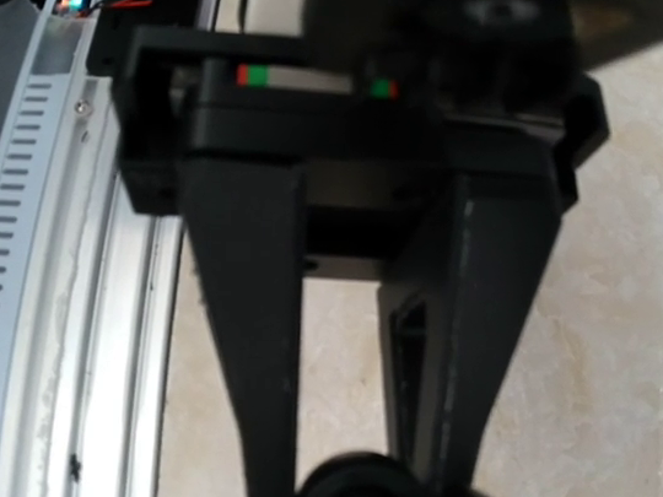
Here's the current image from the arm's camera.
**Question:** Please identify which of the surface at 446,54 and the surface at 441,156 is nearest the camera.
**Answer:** surface at 446,54

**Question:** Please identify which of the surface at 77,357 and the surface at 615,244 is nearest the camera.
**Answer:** surface at 77,357

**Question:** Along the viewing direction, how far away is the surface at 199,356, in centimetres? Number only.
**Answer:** 33.8

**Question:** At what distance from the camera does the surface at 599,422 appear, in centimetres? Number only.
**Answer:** 33.9

